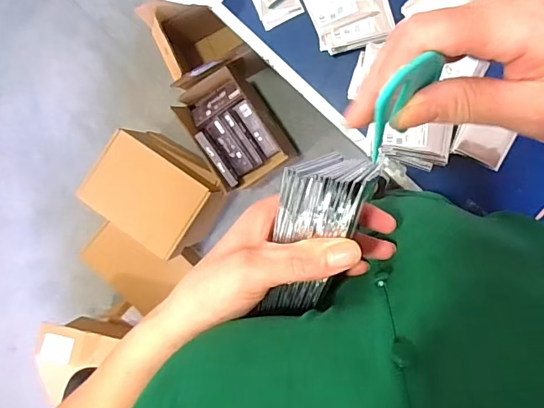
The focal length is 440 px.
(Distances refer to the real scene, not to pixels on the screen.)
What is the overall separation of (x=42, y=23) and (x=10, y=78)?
24.4cm

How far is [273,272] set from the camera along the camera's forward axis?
9.81 inches

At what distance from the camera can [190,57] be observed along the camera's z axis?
1490 mm

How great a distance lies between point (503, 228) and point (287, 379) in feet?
0.820

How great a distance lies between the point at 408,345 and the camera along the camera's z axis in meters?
0.205

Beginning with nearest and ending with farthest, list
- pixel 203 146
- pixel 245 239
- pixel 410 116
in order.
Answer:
pixel 410 116
pixel 245 239
pixel 203 146

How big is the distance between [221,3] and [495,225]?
556 millimetres

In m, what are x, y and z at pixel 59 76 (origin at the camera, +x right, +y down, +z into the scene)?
(-0.790, -0.487, 1.660)

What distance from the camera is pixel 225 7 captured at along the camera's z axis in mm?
705

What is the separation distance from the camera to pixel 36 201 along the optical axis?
1744 mm

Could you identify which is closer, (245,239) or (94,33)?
(245,239)

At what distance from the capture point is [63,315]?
5.536ft

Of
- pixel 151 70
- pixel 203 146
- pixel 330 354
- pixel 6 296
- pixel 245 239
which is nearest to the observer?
pixel 330 354

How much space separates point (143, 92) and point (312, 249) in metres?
1.511

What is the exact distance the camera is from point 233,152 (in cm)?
124.3

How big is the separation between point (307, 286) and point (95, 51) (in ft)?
5.469

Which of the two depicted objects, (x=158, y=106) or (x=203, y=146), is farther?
(x=158, y=106)

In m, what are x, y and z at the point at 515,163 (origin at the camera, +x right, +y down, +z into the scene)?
(0.366, -0.063, 0.642)

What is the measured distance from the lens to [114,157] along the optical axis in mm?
1269

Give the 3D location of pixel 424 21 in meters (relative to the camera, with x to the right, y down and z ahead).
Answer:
(0.060, -0.072, 0.163)

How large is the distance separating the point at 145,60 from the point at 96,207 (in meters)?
0.592

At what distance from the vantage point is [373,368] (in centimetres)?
20.1
